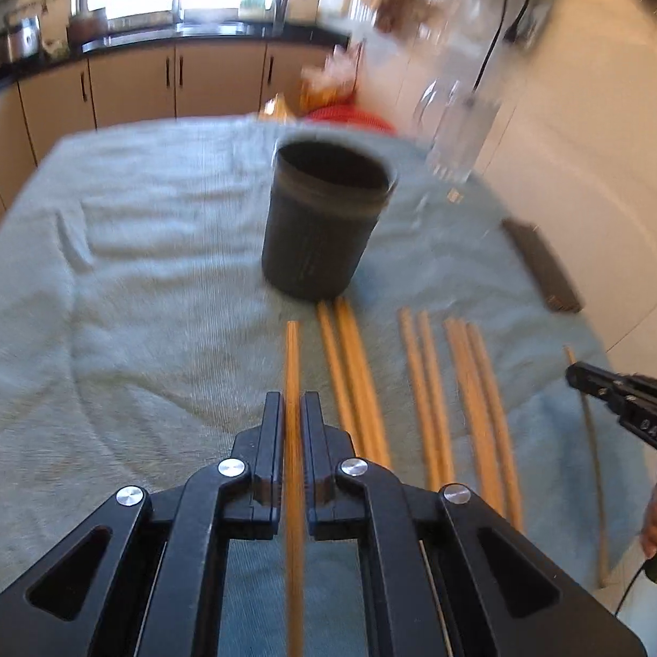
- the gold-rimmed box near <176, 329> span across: not in the image
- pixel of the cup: <322, 222>
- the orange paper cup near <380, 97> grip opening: not in frame
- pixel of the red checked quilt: no red checked quilt visible
